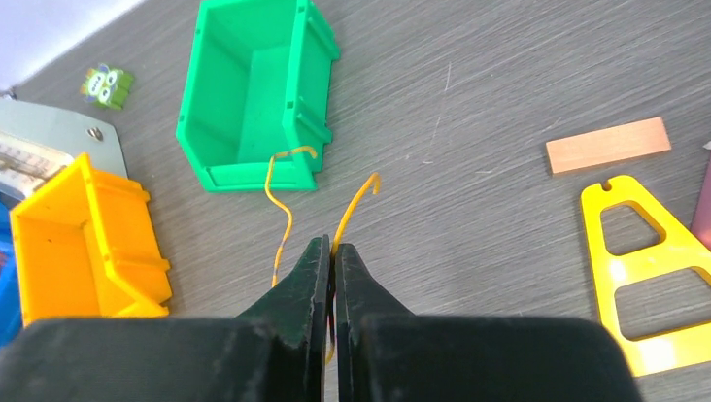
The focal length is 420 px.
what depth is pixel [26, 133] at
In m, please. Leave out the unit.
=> 0.411
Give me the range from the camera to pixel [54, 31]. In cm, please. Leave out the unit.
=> 59.6
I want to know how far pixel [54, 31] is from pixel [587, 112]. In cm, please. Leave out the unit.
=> 69.8
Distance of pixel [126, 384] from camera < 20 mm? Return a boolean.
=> false
